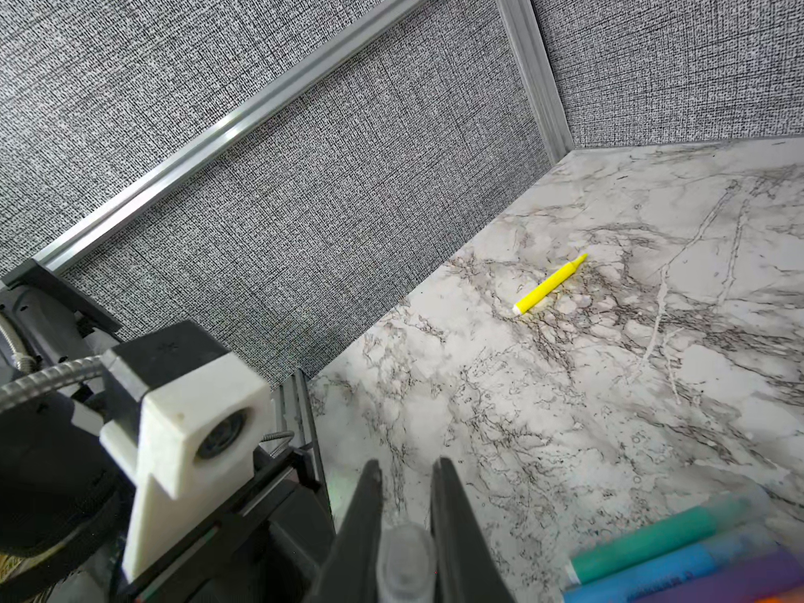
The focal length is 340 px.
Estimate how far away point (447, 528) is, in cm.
6.7
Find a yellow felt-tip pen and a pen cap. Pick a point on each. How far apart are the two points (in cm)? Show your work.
Yellow felt-tip pen: pixel (565, 271), depth ≈ 45.0 cm
Pen cap: pixel (738, 506), depth ≈ 21.6 cm
Offset in the image plane ≈ 15.2 cm
Depth offset = 45.0 - 21.6 = 23.4 cm
Total distance = √(offset in the image plane² + depth offset²) = √(15.2² + 23.4²) = 27.9 cm
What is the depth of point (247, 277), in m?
0.61
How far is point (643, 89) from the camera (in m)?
0.58
